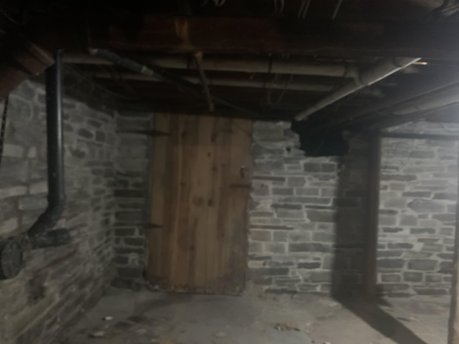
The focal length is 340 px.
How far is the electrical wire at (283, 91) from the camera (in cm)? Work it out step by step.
Edges: (293, 74), (276, 104)
Actual span ≈ 21.5 cm
Span in the image = √((293 − 276)² + (104 − 74)²) = 34 px
Distance from the camera = focal length × actual span / span in the image = 340 × 21.5 / 34 = 215.0 cm
